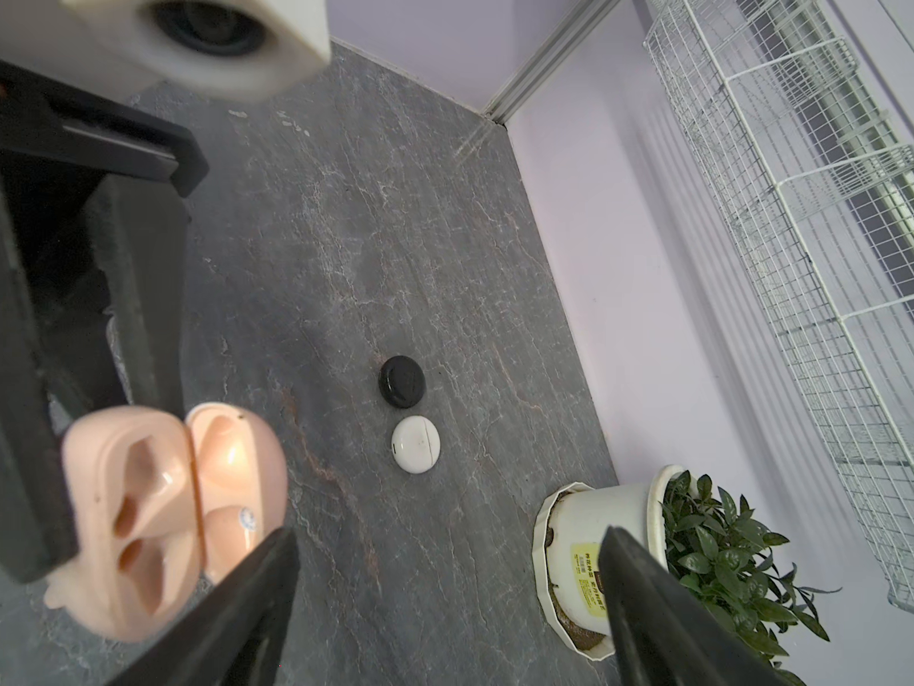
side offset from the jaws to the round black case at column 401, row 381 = Left: 4.5 cm.
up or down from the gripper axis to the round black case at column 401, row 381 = Down.
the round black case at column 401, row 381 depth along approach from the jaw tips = 25.9 cm.
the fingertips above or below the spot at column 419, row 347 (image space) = Below.
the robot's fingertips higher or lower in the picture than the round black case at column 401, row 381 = Lower.
